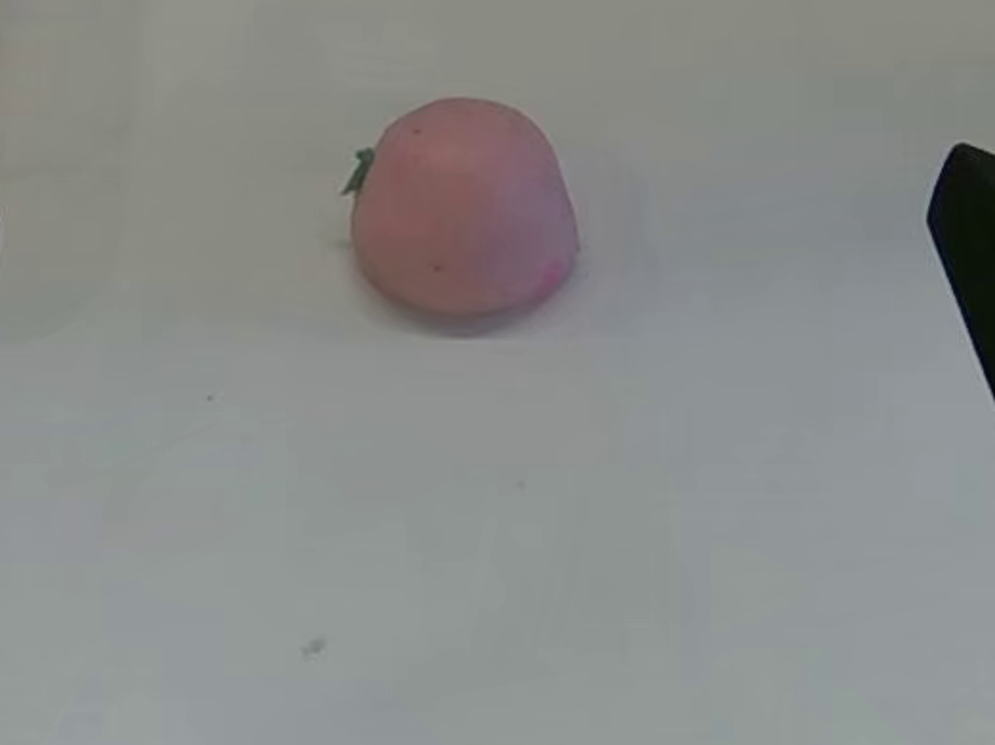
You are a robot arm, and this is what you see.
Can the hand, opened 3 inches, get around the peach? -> yes
